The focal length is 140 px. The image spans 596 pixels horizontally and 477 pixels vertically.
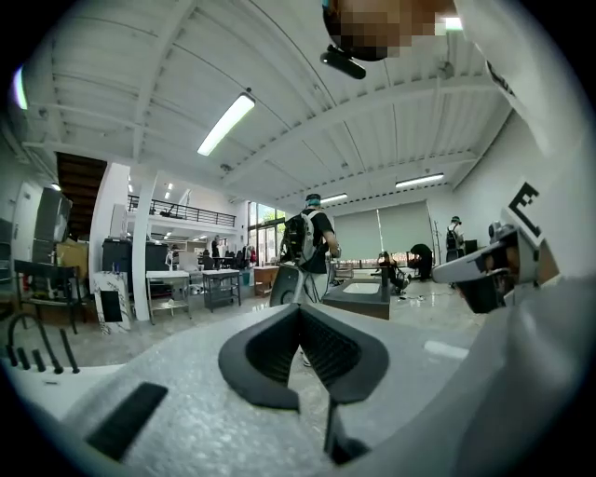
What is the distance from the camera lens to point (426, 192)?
12.046 feet

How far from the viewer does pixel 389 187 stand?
381.1 cm

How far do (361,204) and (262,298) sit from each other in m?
4.440

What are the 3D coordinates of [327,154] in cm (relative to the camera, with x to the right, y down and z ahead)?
(53.9, -153.5, 244.4)

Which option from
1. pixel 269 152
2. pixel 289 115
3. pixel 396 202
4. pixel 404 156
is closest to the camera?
pixel 289 115

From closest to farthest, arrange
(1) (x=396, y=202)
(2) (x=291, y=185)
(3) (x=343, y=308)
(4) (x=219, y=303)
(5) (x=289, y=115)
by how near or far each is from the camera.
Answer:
(3) (x=343, y=308) → (5) (x=289, y=115) → (4) (x=219, y=303) → (2) (x=291, y=185) → (1) (x=396, y=202)

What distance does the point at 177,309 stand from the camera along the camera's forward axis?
2.104 m

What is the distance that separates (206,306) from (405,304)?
159.09 inches

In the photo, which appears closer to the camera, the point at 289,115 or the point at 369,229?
the point at 289,115

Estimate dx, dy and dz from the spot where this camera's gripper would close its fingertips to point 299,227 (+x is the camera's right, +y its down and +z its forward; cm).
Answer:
(-0.6, -10.9, 106.8)

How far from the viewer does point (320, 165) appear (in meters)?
2.811

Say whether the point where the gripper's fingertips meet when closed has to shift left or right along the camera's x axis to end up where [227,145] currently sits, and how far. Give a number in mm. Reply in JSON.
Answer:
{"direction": "left", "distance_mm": 1235}

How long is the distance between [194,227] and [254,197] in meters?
2.941

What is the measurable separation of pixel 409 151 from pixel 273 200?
3.852 meters

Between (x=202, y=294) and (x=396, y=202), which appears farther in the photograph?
(x=396, y=202)

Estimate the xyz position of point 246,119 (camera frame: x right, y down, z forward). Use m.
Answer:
(-0.737, -1.605, 1.571)

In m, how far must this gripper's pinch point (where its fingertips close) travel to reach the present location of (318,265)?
1.141

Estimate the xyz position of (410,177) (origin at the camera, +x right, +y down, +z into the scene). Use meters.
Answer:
(2.966, -1.523, 3.024)

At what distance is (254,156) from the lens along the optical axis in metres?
2.277

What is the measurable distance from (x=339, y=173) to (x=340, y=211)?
7.062 feet

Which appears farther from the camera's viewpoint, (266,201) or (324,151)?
(266,201)

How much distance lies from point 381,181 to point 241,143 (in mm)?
3514

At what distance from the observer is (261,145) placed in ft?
7.022

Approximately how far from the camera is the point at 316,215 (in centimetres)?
120.2

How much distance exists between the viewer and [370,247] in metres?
4.615

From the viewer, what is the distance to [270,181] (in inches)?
133.38

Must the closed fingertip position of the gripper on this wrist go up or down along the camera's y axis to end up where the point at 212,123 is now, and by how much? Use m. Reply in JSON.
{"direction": "up", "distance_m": 1.644}
